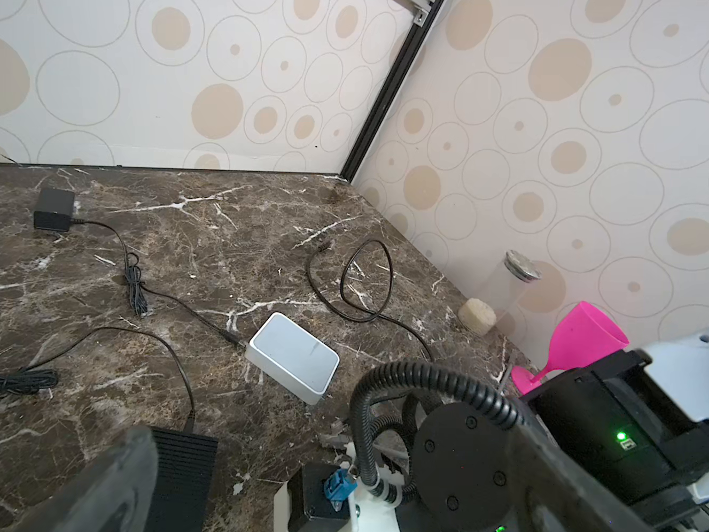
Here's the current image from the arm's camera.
the white box @ (285, 352) major axis length = 10.3 cm
width of the white box @ (285, 352) in scene = 7.1 cm
